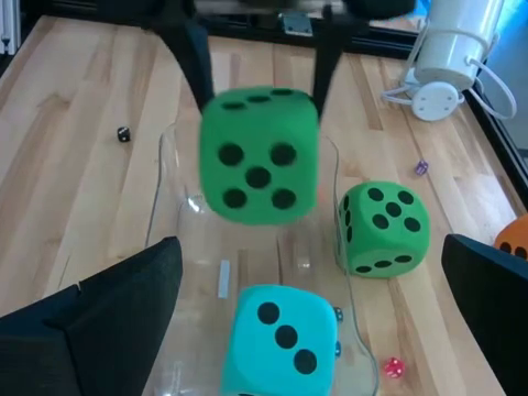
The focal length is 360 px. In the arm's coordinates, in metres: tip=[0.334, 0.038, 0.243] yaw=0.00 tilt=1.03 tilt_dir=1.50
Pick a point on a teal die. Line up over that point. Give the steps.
Teal die: pixel (279, 363)
Spot straight below the gripper: (272, 380)
Gap right in the picture ≈ 0.004 m
Gap up in the picture ≈ 0.011 m
Picture right, in the arm's axes = (cos(yaw), sin(yaw)) = (cos(0.00), sin(0.00)) = (1.000, 0.000)
Picture up, in the arm's axes = (-sin(yaw), cos(yaw)) = (0.000, 1.000)
Move = gap right × picture right + gap up × picture up = 0.004 × (1.000, 0.000) + 0.011 × (0.000, 1.000) = (0.004, 0.011) m
New position = tip + move = (0.334, 0.038) + (0.004, 0.011) = (0.338, 0.049) m
Distance to move = √(0.004² + 0.011²) = 0.012 m
Already lined up (within 0.02 m)? 0.012 < 0.02, so yes
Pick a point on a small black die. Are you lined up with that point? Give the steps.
Small black die: pixel (122, 131)
Spot straight below the gripper: (272, 380)
Gap right in the picture ≈ -0.190 m
Gap up in the picture ≈ 0.283 m
Picture right, in the arm's axes = (cos(yaw), sin(yaw)) = (cos(0.00), sin(0.00)) = (1.000, 0.000)
Picture up, in the arm's axes = (-sin(yaw), cos(yaw)) = (0.000, 1.000)
Move = gap right × picture right + gap up × picture up = -0.190 × (1.000, 0.000) + 0.283 × (0.000, 1.000) = (-0.190, 0.283) m
New position = tip + move = (0.334, 0.038) + (-0.190, 0.283) = (0.144, 0.321) m
Distance to move = √((-0.190)² + 0.283²) = 0.341 m
Lined up (within 0.02 m)? 0.341 ≥ 0.02, so no
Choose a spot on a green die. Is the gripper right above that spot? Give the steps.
Green die: pixel (260, 127)
Spot straight below the gripper: (272, 380)
Gap right in the picture ≈ -0.023 m
Gap up in the picture ≈ 0.115 m
Picture right, in the arm's axes = (cos(yaw), sin(yaw)) = (cos(0.00), sin(0.00)) = (1.000, 0.000)
Picture up, in the arm's axes = (-sin(yaw), cos(yaw)) = (0.000, 1.000)
Move = gap right × picture right + gap up × picture up = -0.023 × (1.000, 0.000) + 0.115 × (0.000, 1.000) = (-0.023, 0.115) m
New position = tip + move = (0.334, 0.038) + (-0.023, 0.115) = (0.311, 0.153) m
Distance to move = √((-0.023)² + 0.115²) = 0.117 m
Lined up (within 0.02 m)? 0.117 ≥ 0.02, so no
